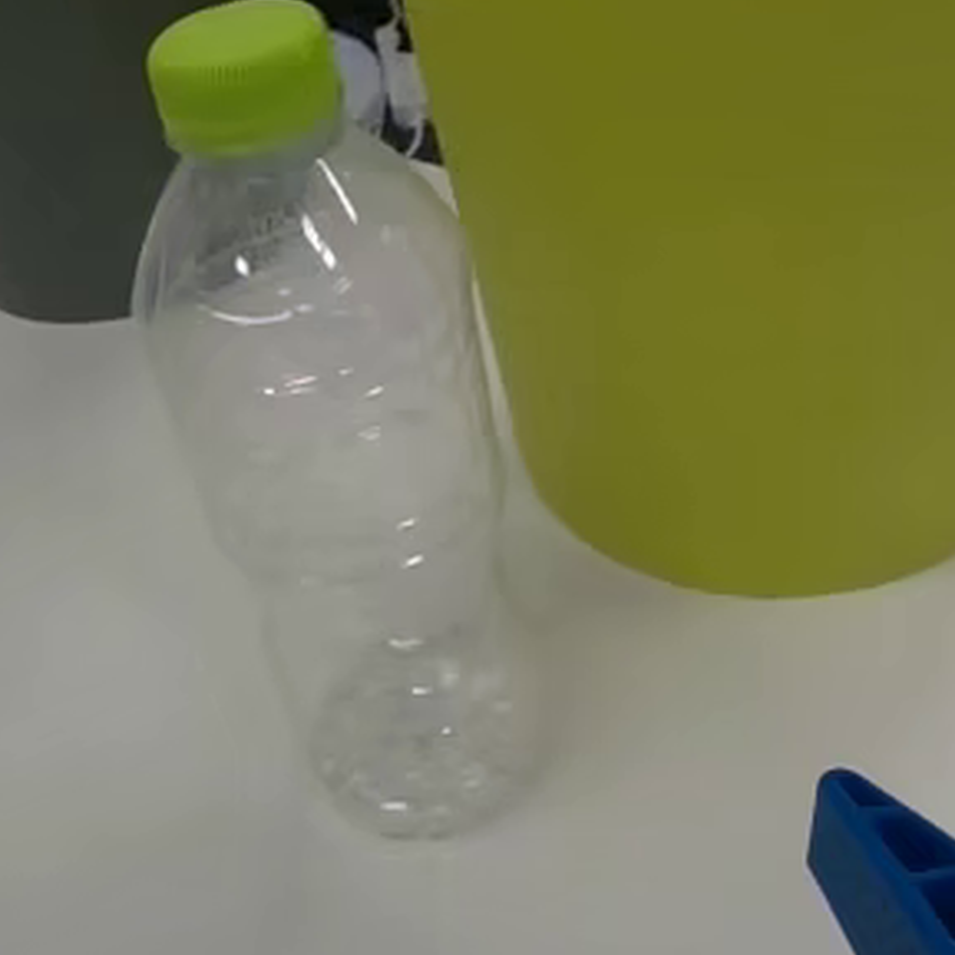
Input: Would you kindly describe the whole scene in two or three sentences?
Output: A clear, unlabelled plastic bottle with a yellow-green cap stands on a whitish surface, next to a large olive-yellow container on the right. A dark grey object is partly visible at the upper left, with some white cable-like items in the background. A blue gripper finger reaches in from the lower right corner.
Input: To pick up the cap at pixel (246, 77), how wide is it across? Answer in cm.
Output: About 3 cm.
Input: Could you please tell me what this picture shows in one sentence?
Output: The picture shows a clear plastic bottle with a lime-green cap standing on a pale surface beside a large olive-yellow container.
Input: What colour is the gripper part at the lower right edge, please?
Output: It is blue.
